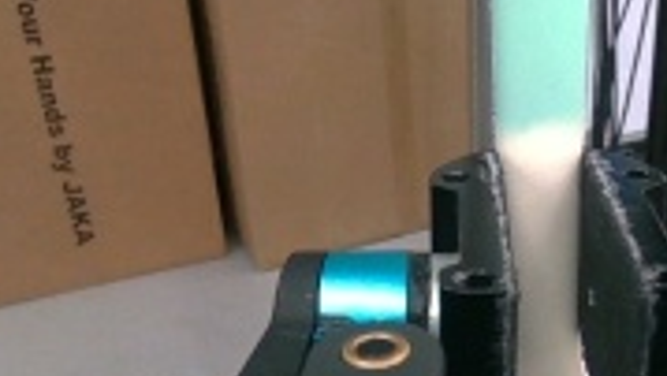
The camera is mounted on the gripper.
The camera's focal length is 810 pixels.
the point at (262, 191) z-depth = 1.90 m
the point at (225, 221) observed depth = 2.09 m
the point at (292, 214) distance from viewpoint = 1.95 m
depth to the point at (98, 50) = 1.78 m
